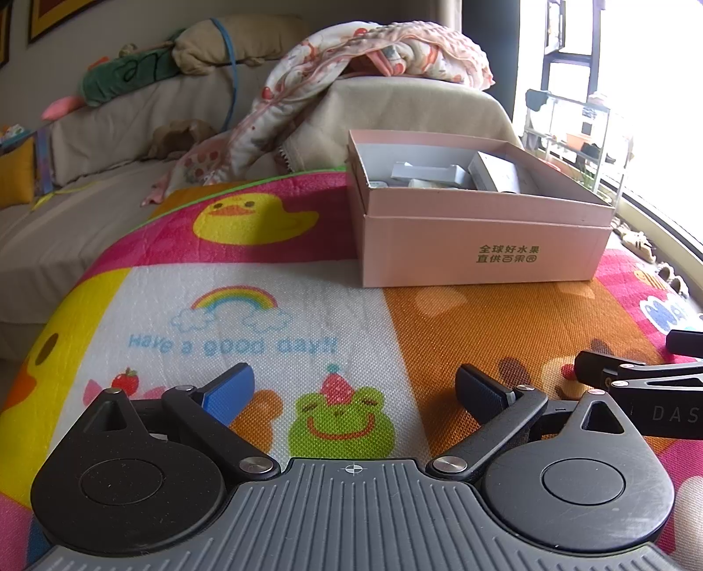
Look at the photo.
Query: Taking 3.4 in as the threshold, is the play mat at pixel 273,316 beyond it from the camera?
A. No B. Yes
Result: B. Yes
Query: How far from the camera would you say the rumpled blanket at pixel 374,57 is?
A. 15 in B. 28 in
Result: A. 15 in
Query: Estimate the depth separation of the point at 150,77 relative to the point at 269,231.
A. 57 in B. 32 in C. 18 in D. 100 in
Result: C. 18 in
